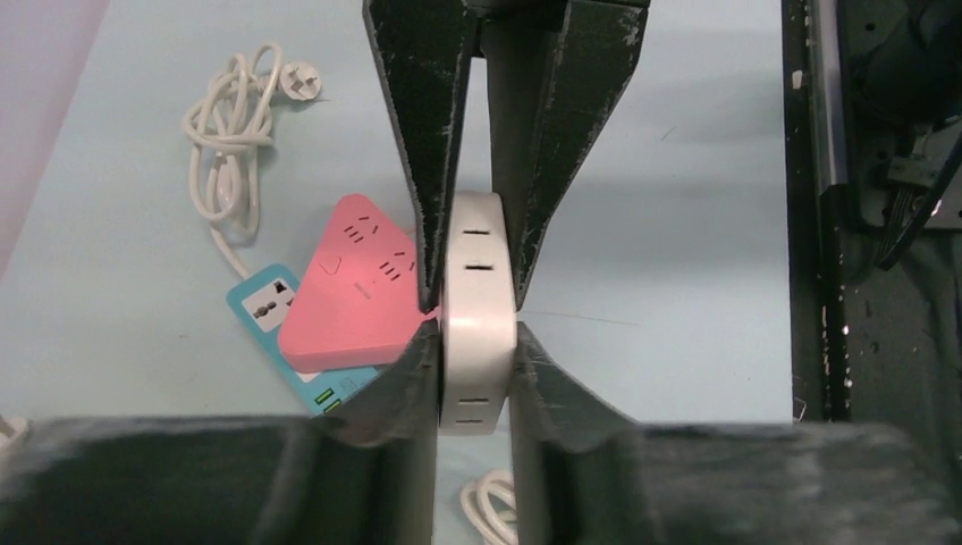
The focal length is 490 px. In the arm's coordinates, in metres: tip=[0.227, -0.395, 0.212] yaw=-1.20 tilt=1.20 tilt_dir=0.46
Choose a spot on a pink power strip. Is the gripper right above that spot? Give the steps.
Pink power strip: pixel (352, 320)
Where the gripper would land: (479, 335)
Gap right in the image: about -0.123 m
Gap up in the image: about 0.042 m
Image right, in the arm's axes = (cos(yaw), sin(yaw)) = (cos(-1.20), sin(-1.20)) = (0.362, -0.932)
Image up, in the arm's axes = (-sin(yaw), cos(yaw)) = (0.932, 0.362)
Move = gap right * image right + gap up * image up = -0.123 * (0.362, -0.932) + 0.042 * (0.932, 0.362) = (-0.005, 0.130) m
Target = tip + move = (0.227, -0.395) + (-0.005, 0.130) = (0.222, -0.265) m
Length of the move = sqrt((-0.005)^2 + 0.130^2) = 0.130 m
Lined up (within 0.02 m)? 0.130 >= 0.02, so no
